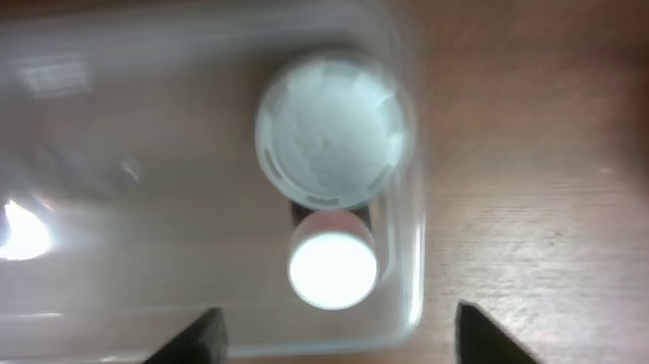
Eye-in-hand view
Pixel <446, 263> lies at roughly 9 in from the camera.
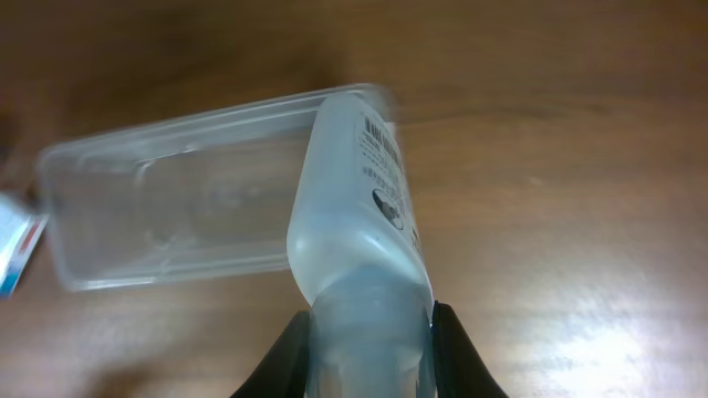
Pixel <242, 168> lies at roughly 15 in from the camera.
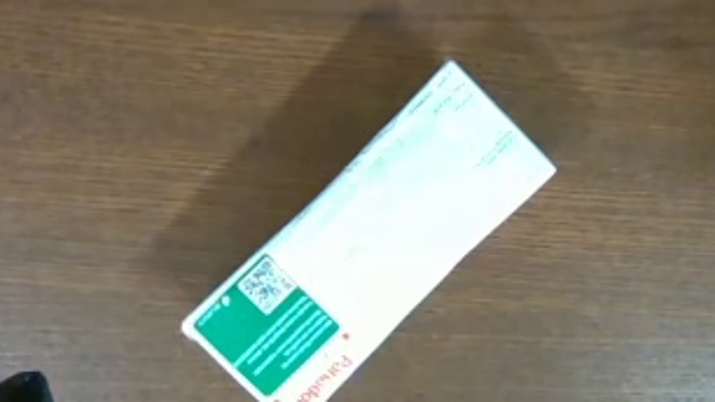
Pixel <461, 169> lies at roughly 10 in from the camera.
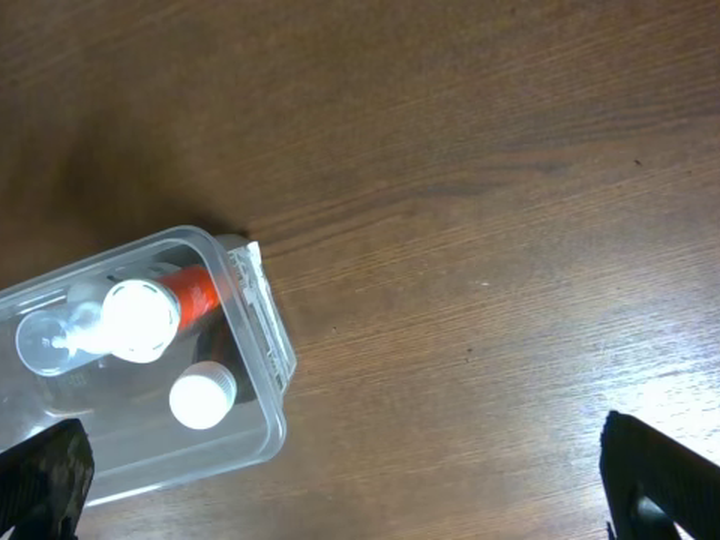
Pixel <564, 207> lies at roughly 13 in from the camera.
